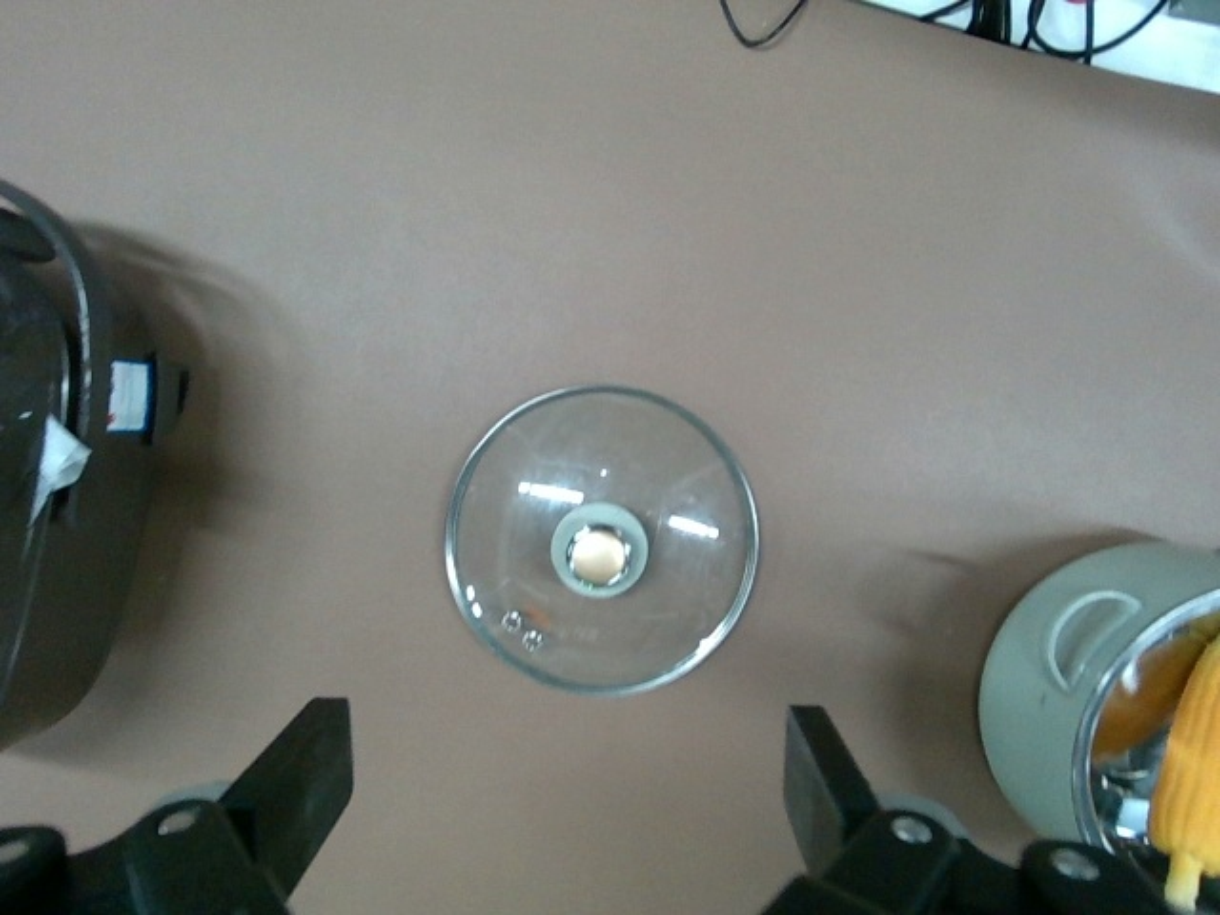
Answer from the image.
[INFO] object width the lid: 0.24 m
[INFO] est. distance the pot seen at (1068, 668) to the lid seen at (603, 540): 0.32 m
